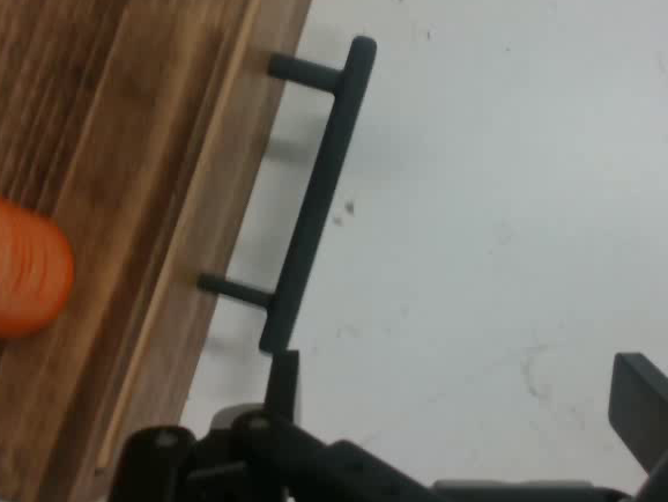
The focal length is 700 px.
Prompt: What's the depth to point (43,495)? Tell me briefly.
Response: Somewhere near 294 millimeters.

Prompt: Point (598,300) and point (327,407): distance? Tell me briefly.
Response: Approximately 178 millimeters.

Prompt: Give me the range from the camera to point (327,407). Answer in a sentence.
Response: It's 427 millimeters away.

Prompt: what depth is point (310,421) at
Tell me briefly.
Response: Approximately 426 millimeters.

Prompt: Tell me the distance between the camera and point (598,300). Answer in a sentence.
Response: I'd estimate 431 millimeters.

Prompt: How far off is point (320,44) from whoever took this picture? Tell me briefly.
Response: Depth: 463 millimeters.

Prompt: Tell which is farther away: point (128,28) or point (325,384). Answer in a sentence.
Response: Point (325,384) is further away.

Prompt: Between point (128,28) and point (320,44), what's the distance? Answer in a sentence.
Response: I get 172 millimeters.

